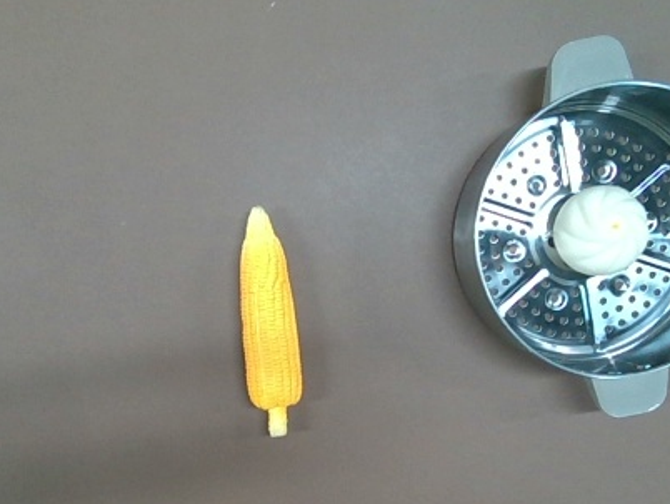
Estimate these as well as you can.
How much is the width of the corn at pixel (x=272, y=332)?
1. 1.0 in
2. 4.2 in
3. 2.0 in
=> 3
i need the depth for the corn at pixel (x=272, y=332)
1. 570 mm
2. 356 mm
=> 1
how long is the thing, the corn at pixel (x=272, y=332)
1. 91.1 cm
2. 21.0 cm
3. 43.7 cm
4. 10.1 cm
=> 2
